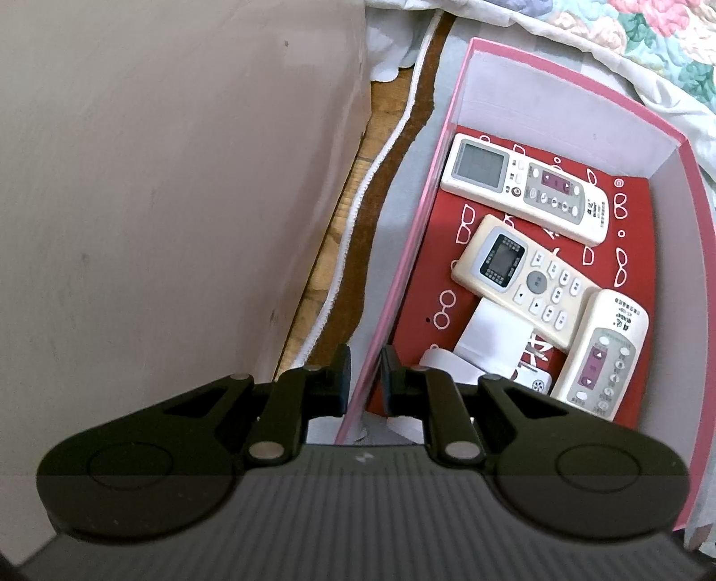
**Give the depth of the spot at pixel (441, 249) relative to the camera.
[a] 15.4 cm [b] 24.4 cm**
[b]

**30 cm — is the spot at pixel (244, 226) closer than that to the camera?
[a] Yes [b] No**
[a]

**Distance, the spot at pixel (468, 335) to the spot at pixel (336, 23)?
[a] 45.6 cm [b] 22.1 cm**
[b]

**What is the depth value of the spot at pixel (336, 23)?
[a] 16.9 cm [b] 72.1 cm [c] 35.0 cm [d] 8.2 cm**
[a]

**What's the depth to the spot at pixel (646, 268)?
[a] 19.3 cm [b] 10.4 cm [c] 5.6 cm**
[a]

